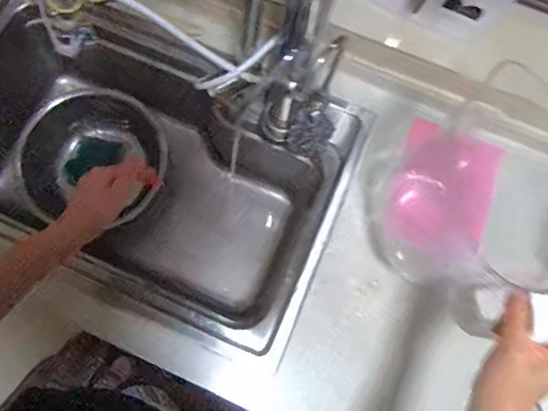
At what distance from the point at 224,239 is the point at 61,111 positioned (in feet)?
1.303

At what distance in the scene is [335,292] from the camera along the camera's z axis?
72.4 cm

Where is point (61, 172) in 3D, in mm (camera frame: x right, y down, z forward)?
(-422, -66, 909)

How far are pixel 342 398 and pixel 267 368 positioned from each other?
0.111 m

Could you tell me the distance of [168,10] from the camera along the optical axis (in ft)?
2.617

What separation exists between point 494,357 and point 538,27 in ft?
1.564

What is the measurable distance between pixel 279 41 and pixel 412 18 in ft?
0.667

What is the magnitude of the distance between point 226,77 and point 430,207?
1.147 feet

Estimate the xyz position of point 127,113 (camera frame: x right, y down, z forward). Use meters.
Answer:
(-0.298, -0.186, 0.936)

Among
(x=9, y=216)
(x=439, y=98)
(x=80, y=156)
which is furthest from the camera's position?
(x=80, y=156)

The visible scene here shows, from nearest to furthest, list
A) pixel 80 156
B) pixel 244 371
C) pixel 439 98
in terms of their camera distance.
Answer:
pixel 244 371
pixel 439 98
pixel 80 156

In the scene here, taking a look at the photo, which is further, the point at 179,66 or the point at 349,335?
the point at 179,66

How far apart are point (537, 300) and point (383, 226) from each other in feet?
1.028

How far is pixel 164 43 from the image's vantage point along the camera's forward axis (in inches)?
32.96

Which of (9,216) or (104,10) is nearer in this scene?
(104,10)

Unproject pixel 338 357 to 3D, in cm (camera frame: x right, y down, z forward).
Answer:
(9.0, 21.6, 69.8)

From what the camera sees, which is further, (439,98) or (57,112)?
(57,112)

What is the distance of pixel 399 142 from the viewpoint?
0.791 m

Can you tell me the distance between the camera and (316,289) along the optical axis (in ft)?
2.368

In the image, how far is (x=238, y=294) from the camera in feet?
3.038

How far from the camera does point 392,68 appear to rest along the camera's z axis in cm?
76.7

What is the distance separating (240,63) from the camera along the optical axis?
66.4 centimetres

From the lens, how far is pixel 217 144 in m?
0.949
